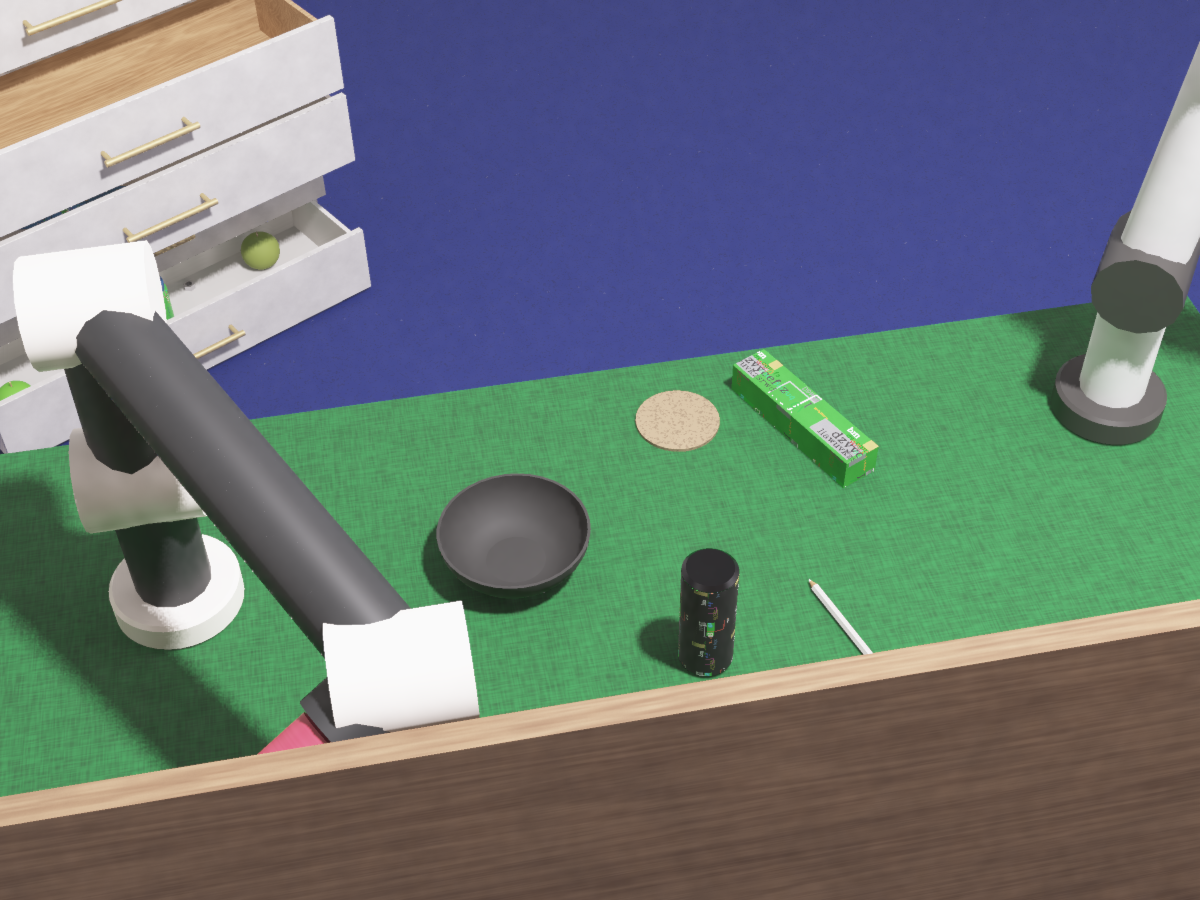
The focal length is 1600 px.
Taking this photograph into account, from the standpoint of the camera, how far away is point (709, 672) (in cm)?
152.3

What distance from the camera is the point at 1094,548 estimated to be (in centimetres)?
164.0

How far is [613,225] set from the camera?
3.125 m

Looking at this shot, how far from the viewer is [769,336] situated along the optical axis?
9.481 feet

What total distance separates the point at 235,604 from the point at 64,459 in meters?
0.315

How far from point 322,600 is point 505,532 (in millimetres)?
465

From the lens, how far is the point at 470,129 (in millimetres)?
3362

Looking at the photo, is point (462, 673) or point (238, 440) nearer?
point (462, 673)

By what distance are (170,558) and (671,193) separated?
6.157ft

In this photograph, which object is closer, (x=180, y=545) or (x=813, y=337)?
(x=180, y=545)

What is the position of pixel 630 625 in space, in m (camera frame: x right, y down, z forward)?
(0.030, 0.173, 1.577)

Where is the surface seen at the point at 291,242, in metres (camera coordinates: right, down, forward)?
(-0.595, -0.400, 3.081)

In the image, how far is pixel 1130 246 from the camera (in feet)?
5.257

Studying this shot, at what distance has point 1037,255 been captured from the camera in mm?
3043

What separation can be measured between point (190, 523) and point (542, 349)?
55.64 inches

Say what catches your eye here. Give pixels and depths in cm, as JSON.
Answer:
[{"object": "pencil", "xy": [840, 618], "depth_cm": 157.0}, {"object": "can", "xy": [707, 611], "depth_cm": 145.7}]

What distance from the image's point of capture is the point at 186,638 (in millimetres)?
1552
